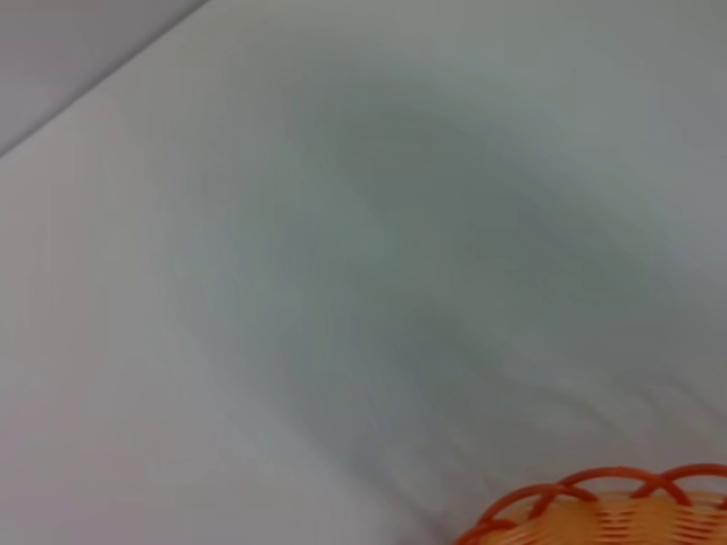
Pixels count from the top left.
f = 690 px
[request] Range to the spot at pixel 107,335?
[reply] Roughly 11.1in.
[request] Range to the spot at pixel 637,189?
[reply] Roughly 12.2in.
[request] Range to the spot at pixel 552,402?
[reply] Roughly 10.6in.
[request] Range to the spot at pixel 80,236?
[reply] Roughly 11.8in.
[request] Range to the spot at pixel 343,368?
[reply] Roughly 10.8in.
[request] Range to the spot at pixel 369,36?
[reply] Roughly 13.7in.
